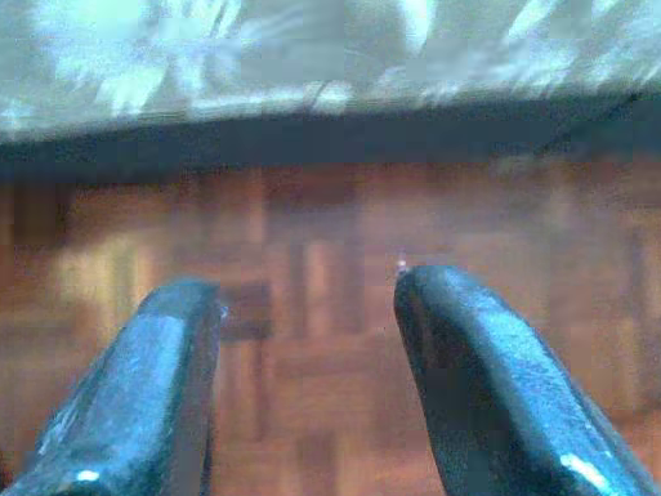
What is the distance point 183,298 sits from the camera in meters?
0.08

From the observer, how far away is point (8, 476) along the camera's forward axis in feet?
2.04

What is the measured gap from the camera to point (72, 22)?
0.32 m

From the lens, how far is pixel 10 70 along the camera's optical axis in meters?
0.36

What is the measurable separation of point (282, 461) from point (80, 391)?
0.66m

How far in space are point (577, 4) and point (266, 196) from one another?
41.3 centimetres

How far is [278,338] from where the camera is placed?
2.211 feet

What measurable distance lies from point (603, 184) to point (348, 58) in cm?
58.5

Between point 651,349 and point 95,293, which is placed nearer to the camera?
point 95,293

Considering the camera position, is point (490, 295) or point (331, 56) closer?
point (490, 295)

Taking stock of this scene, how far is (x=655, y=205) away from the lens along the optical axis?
0.83m

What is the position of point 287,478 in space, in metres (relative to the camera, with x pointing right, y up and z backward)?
(-0.056, -0.301, -0.664)

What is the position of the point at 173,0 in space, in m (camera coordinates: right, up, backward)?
(-0.099, 0.156, -0.321)

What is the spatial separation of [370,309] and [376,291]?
26 millimetres

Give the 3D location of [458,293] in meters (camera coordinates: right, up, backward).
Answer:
(0.020, -0.007, -0.082)

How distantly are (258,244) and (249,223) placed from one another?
30 mm

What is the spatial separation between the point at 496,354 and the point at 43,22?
36.0cm

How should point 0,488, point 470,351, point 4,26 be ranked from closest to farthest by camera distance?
point 470,351 < point 4,26 < point 0,488

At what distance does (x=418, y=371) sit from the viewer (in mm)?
95

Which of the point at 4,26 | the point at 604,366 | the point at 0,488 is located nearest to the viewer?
the point at 4,26

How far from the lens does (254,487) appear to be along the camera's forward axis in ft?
2.17

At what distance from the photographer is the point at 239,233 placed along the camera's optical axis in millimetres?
675
